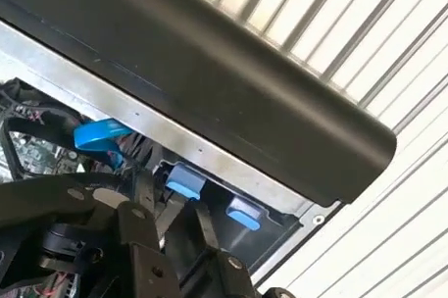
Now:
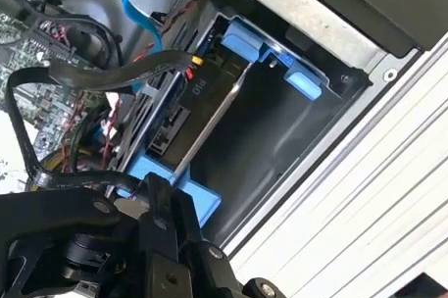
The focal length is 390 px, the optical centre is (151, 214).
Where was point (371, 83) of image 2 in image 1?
[301, 225]
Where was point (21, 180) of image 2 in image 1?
hidden
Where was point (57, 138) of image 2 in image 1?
hidden
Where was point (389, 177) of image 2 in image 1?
[356, 236]
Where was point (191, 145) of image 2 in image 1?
hidden
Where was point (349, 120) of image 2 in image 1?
[286, 249]
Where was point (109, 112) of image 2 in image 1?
hidden
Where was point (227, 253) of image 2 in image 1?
out of view
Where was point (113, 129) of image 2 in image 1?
hidden
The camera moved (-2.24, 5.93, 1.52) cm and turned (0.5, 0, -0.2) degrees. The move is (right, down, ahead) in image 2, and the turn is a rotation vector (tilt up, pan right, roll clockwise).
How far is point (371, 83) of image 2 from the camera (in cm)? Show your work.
Match in image 1: (301, 225)
Lens distortion: small
With the camera's turn undone = (301, 225) rotated by (-0.5, 0, 0.2) degrees = (301, 229)
Parallax in y = 229 - 83 = 146 px
Pixels from centre = 229 - 214 = 15 px
Depth = (focal length * move down - pixels from centre * move ahead) / parallax = (390 * 5.93 - 15 * 1.52) / 146 = (2312.7 - 22.8) / 146 = 2289.9 / 146 = 15.7 cm
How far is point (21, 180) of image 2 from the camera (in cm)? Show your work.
Match in image 1: hidden, so can't triangulate
Depth by eye ≈ 36.3 cm
